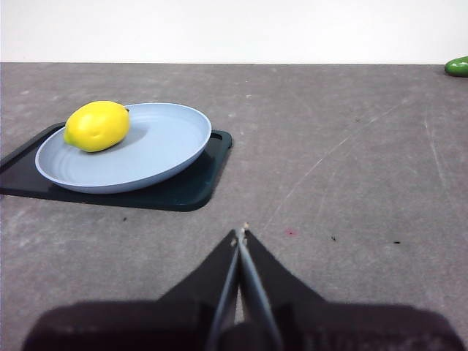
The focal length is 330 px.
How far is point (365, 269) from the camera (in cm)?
26.3
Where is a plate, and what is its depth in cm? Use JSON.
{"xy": [168, 135], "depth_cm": 43.6}
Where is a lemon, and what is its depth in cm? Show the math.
Pixel: (99, 123)
Edges: (96, 101), (96, 151)
Size in the image = 151 - 101 = 50 px
Physical size ≈ 6.0 cm
Depth = focal length · physical size / size in the image = 330 · 6.0 / 50 = 39.6 cm
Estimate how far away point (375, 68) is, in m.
0.679
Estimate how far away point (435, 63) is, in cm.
69.2
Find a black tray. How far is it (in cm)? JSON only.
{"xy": [186, 191], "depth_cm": 34.6}
